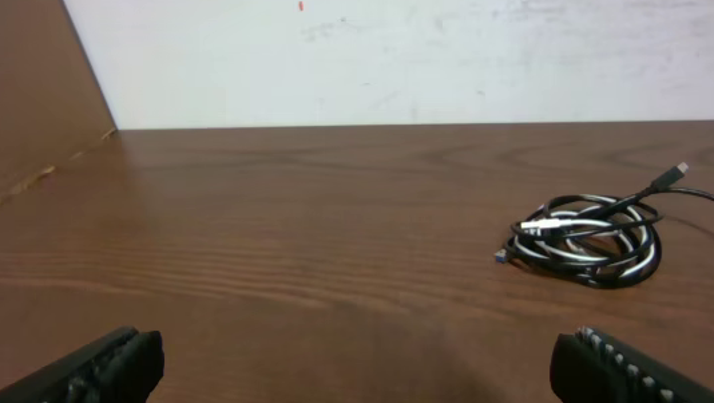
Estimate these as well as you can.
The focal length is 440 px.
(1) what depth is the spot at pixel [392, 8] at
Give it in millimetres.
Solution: approx. 528 mm
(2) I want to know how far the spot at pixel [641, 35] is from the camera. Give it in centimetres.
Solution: approx. 49.1 cm
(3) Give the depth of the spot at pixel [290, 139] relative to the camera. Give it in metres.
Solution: approx. 0.609 m
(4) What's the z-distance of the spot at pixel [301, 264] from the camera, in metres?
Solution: approx. 0.381 m
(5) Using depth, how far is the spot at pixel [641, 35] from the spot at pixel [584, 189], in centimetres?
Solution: approx. 21.1 cm
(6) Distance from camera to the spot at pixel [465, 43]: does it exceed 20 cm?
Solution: yes
